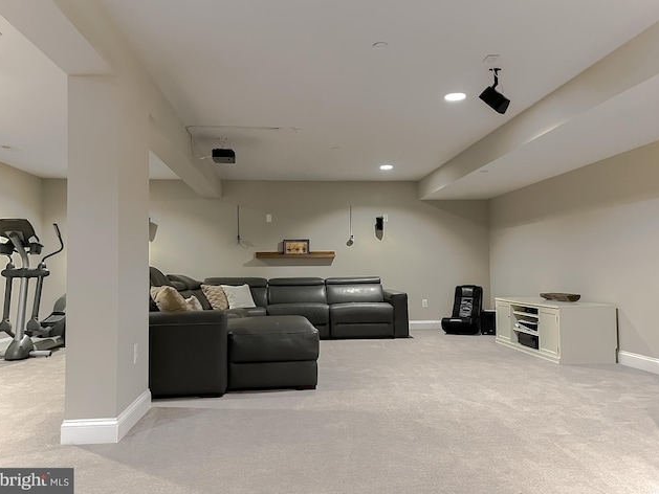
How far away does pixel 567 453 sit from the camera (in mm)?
2451

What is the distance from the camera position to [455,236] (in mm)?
7877

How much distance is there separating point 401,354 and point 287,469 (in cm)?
329

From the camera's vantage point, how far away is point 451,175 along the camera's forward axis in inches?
248

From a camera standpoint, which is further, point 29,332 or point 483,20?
point 29,332

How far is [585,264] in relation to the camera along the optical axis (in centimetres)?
536

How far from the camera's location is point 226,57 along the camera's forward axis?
3.19 metres

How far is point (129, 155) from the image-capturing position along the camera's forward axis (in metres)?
2.93

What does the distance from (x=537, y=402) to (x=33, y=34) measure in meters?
3.64

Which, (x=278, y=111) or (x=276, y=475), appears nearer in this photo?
(x=276, y=475)

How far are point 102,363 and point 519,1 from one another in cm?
292

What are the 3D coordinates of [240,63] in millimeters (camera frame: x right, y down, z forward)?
(-598, -1233, 3290)

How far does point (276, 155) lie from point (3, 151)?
3067 mm

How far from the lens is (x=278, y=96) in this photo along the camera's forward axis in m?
3.94

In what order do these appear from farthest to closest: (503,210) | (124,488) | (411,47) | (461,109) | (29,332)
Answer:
(503,210), (29,332), (461,109), (411,47), (124,488)

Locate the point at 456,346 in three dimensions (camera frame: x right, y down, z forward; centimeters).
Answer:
(153, 120, 591)

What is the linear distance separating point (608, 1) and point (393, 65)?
1.28 m

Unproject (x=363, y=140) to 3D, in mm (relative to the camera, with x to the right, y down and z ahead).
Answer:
(362, -1148, 5297)

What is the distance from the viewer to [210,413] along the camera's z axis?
125 inches

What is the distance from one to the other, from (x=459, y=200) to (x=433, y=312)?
6.09ft

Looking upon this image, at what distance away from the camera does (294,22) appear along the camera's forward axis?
8.95ft

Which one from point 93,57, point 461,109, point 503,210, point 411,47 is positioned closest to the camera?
point 93,57
